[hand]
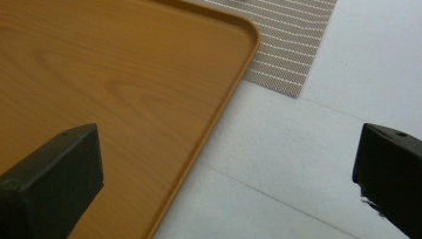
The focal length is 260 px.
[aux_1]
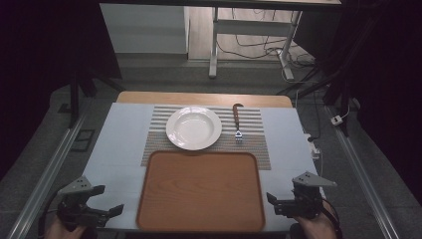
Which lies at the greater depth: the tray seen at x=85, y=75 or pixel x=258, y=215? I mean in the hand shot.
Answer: the tray seen at x=85, y=75
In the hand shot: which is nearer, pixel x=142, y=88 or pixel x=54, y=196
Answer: pixel x=54, y=196
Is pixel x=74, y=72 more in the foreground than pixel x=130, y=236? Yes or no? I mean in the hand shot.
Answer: no
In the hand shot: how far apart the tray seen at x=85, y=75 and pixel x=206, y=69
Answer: 11.7 cm
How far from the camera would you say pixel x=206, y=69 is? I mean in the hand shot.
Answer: 23.8 cm
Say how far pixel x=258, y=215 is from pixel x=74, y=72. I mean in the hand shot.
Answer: 21.2 cm
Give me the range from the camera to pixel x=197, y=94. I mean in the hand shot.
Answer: 22.5 cm
